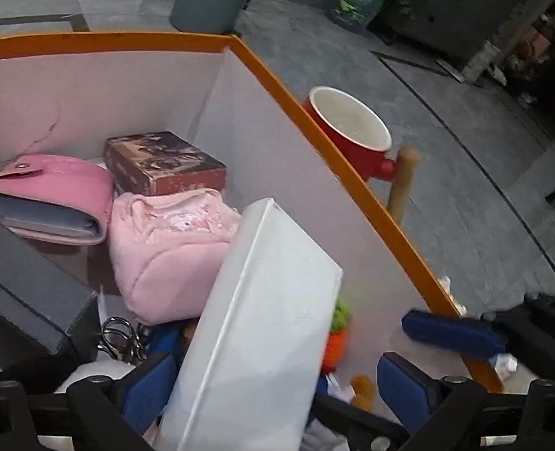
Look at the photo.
Please report the distance between the lens and the spot at (504, 21).
2.51 metres.
In three-dimensional space, how far apart are the spot at (522, 138) and the spot at (465, 94)?
0.60 metres.
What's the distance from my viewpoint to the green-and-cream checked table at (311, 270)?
No green-and-cream checked table in this image.
